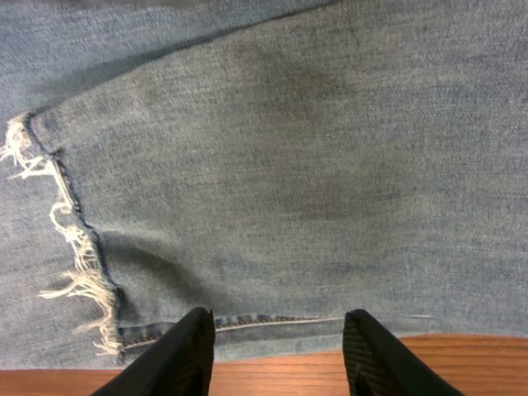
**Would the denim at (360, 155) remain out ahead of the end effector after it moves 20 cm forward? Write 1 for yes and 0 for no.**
0

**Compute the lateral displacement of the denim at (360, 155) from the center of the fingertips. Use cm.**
right: 4.0

